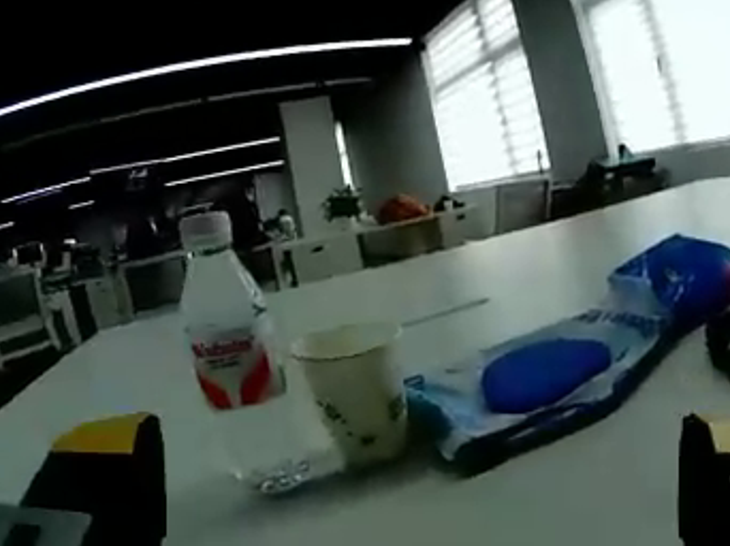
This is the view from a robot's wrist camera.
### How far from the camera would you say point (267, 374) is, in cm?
Around 25.4 centimetres

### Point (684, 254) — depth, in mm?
Around 360 millimetres

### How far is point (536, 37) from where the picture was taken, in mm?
Around 3121 millimetres

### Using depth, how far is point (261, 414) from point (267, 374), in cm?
Around 2.6 centimetres

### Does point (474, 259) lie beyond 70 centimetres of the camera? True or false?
True

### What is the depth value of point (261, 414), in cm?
Around 25.5 centimetres

